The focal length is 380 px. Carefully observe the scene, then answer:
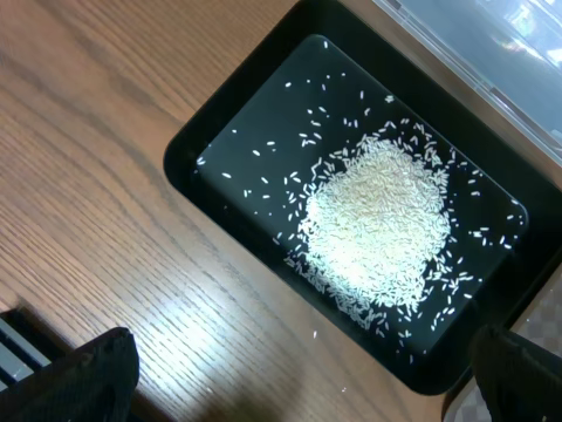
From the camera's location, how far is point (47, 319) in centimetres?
31.1

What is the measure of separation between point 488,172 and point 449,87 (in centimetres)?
8.1

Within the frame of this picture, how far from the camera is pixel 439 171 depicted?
0.312 m

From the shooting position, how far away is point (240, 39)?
325 millimetres

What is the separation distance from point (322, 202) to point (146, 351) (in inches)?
7.25

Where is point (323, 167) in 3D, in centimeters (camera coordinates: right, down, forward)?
(3.6, -3.6, 31.4)

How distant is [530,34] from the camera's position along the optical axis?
25.2 cm

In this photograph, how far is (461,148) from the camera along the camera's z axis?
31.0 cm

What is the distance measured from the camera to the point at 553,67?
0.842 feet

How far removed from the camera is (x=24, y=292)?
12.30 inches

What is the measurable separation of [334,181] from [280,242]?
67mm

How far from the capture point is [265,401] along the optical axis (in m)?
0.303

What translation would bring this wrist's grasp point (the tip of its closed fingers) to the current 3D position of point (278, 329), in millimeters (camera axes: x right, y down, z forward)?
(-7, 62, 212)

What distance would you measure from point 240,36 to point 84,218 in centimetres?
19.8

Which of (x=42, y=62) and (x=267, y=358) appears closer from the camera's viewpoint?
(x=267, y=358)

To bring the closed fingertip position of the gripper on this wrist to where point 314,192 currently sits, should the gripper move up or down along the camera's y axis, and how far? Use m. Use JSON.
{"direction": "up", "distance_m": 0.049}

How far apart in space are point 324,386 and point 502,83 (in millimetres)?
289

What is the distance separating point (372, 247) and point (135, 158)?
20.8 centimetres

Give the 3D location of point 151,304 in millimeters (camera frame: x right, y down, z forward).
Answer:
(-103, 75, 310)

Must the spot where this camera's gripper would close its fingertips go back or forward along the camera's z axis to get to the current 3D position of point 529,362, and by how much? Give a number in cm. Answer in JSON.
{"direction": "back", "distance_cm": 2.4}

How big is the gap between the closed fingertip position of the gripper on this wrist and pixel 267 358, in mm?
227

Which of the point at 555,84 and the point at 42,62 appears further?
the point at 42,62

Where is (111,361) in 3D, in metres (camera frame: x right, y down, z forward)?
(-0.037, 0.033, 0.086)

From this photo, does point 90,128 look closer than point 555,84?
No

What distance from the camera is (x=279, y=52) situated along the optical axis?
308 mm
